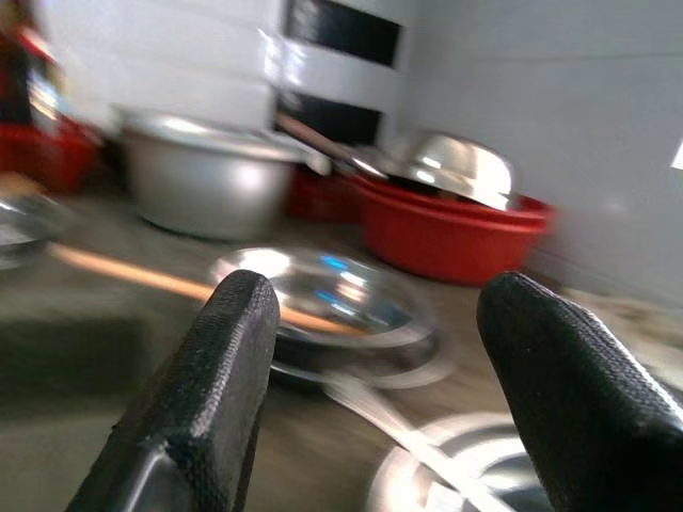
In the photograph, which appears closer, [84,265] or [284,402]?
[84,265]

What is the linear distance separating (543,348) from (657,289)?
59.9 cm

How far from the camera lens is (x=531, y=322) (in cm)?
8.0

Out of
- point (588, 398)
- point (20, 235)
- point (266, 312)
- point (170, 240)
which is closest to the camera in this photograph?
point (588, 398)

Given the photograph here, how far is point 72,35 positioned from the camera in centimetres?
72.5

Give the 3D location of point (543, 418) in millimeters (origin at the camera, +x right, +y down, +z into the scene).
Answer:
(34, 28, 72)

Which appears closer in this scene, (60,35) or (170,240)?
(170,240)

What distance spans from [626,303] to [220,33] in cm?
81.5

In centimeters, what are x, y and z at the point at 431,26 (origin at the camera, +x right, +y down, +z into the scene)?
(18.6, -46.5, 90.2)

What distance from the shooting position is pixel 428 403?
296 mm

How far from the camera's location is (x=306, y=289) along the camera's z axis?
365 millimetres

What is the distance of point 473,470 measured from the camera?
0.635 ft

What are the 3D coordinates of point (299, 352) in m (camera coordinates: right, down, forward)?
(-0.026, 0.063, 0.265)

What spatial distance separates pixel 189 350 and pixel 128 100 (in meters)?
0.863

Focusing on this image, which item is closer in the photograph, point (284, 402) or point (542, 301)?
point (542, 301)

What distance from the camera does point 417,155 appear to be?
57.1cm

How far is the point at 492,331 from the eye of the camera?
0.305 feet

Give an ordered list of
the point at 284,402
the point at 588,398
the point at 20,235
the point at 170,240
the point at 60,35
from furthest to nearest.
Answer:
the point at 60,35
the point at 170,240
the point at 20,235
the point at 284,402
the point at 588,398

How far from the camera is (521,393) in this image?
80 millimetres

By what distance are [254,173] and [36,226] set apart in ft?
0.791

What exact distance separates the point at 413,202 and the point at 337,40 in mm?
562

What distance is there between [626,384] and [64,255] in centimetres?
22.8

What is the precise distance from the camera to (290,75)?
35.54 inches
